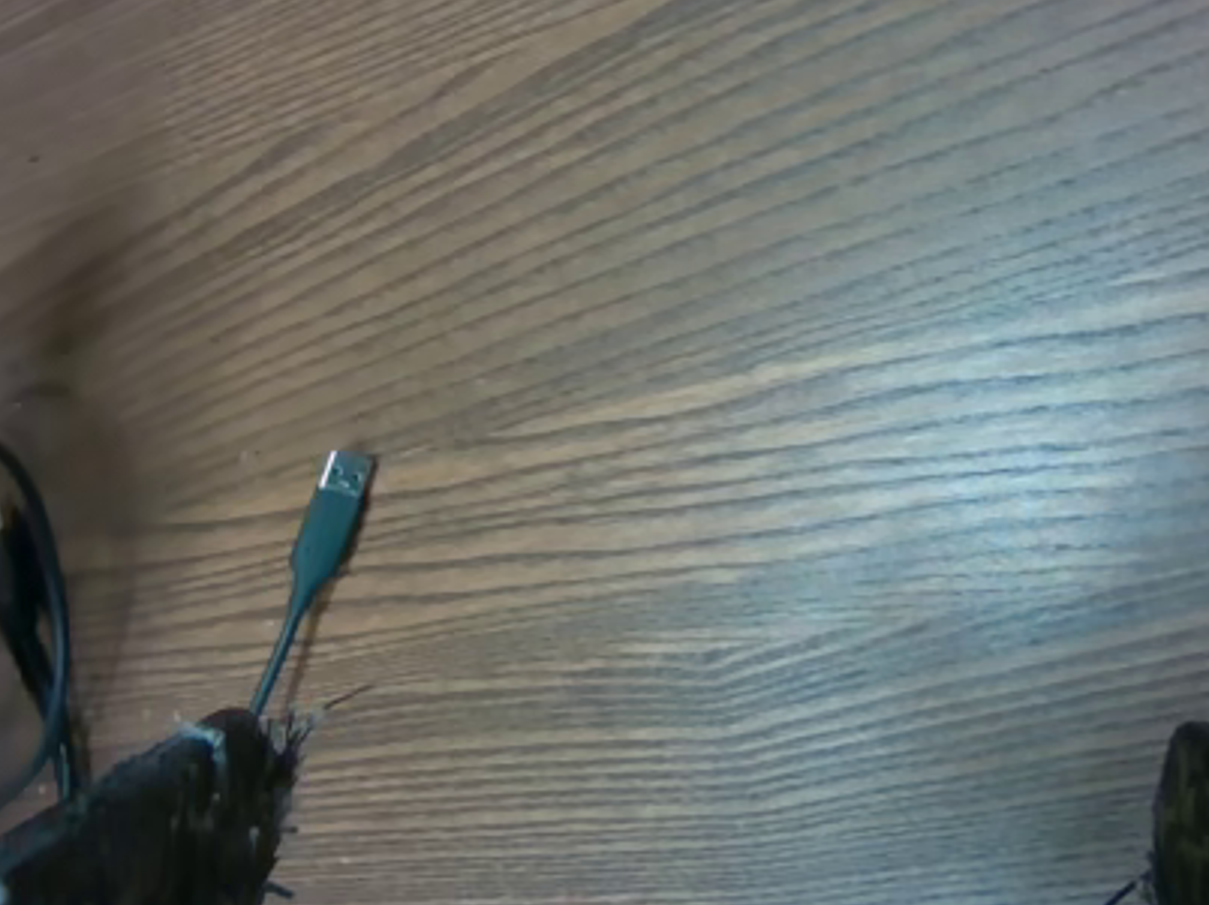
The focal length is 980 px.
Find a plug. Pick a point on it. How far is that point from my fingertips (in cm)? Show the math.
Where the fingertips would meet: pixel (732, 769), depth ≈ 9.5 cm
Plug: pixel (341, 491), depth ≈ 30.2 cm
Forward = object depth − fingertip depth = 30.2 − 9.5 = 20.7 cm
Right of the fingertips ≈ -12.2 cm
Down from the fingertips ≈ -1.0 cm
Total distance = √(forward² + right² + down²) = √(20.7² + (-12.2)² + (-1.0)²) = 24.0 cm
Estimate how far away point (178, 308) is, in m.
0.34
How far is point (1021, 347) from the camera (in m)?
0.25
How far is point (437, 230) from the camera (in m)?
0.31
